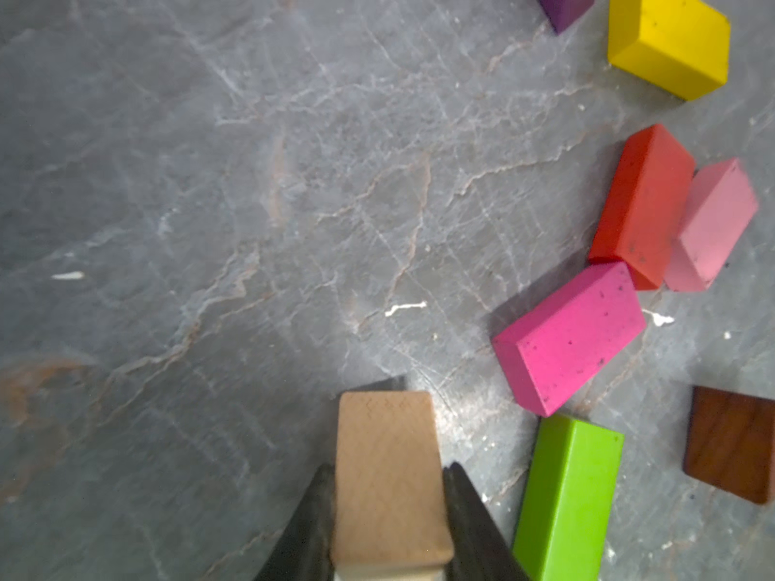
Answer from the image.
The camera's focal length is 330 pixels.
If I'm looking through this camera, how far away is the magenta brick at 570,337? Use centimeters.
11.7 cm
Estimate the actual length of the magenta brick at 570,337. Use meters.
0.063 m
